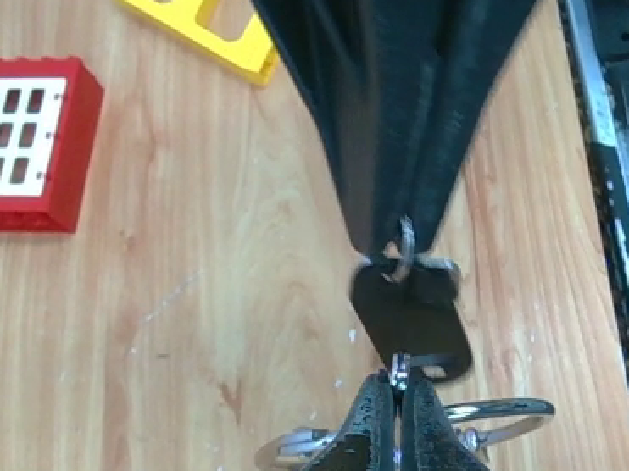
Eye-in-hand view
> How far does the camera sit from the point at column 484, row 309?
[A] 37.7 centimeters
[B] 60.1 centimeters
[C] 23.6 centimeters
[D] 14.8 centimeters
A
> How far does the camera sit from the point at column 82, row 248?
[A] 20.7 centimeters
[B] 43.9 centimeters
B
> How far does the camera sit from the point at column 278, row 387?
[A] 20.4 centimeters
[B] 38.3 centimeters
B
